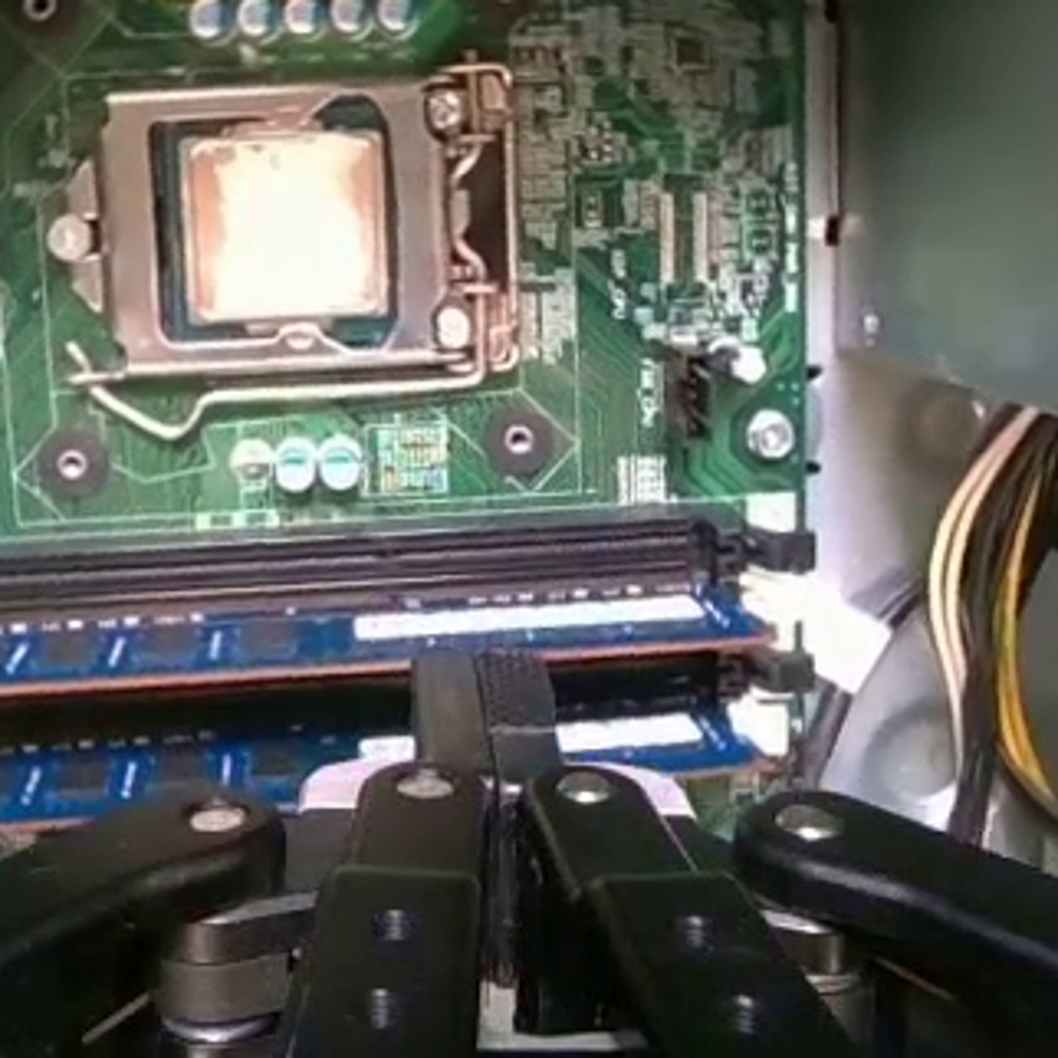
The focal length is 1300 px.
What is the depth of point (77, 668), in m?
0.196
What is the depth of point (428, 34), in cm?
21.1
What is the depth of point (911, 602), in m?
0.233
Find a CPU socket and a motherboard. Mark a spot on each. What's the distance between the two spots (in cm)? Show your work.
CPU socket: at (310, 234), depth: about 21.0 cm
Motherboard: at (133, 119), depth: about 20.7 cm
Difference across the image: about 3.4 cm
Depth difference = 21.0 - 20.7 = 0.3 cm
Straight-line distance = sqrt(difference across the image^2 + depth difference^2) = sqrt(3.4^2 + 0.3^2) = 3.4 cm
